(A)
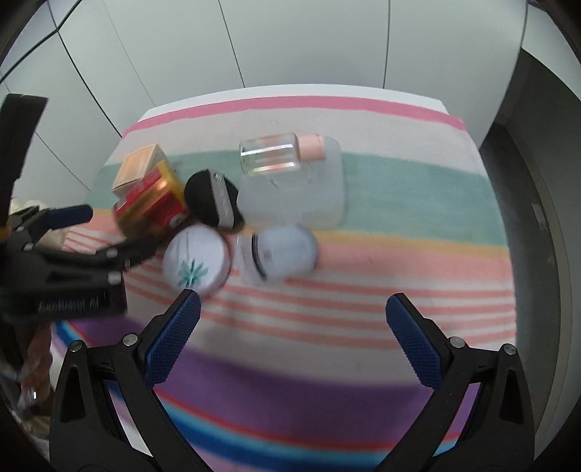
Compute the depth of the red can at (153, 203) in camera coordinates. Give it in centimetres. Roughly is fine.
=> Roughly 15 cm
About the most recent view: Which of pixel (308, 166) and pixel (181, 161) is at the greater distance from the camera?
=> Pixel (181, 161)
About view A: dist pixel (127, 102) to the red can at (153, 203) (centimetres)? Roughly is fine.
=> Roughly 108 cm
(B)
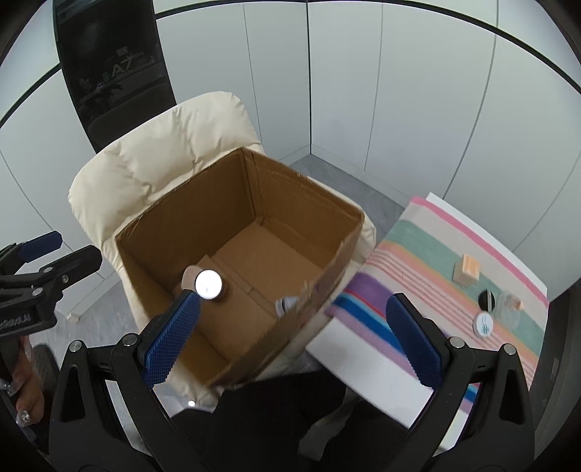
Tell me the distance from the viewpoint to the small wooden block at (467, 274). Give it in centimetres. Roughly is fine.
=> Roughly 35 cm
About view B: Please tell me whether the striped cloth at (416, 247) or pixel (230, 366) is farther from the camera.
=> The striped cloth at (416, 247)
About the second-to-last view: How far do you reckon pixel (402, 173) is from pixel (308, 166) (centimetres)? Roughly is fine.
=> Roughly 9 cm
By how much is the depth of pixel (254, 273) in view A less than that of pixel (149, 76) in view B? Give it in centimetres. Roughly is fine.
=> 38 cm
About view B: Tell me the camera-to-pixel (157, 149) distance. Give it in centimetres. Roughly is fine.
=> Roughly 44 cm
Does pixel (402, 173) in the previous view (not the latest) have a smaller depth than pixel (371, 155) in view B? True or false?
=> True
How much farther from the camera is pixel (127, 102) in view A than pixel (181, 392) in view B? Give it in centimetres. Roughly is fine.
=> 49 cm
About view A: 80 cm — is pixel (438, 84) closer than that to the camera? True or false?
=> True
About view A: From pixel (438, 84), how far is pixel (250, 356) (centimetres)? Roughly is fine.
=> Roughly 79 cm
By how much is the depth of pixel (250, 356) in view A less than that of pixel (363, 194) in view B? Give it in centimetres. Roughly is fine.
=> 107 cm
